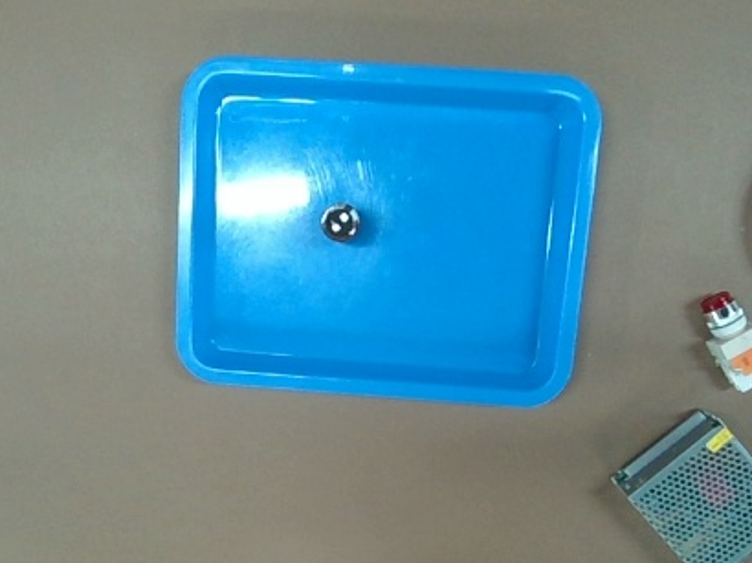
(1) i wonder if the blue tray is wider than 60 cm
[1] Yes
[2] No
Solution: [2]
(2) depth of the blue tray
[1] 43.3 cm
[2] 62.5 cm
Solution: [2]
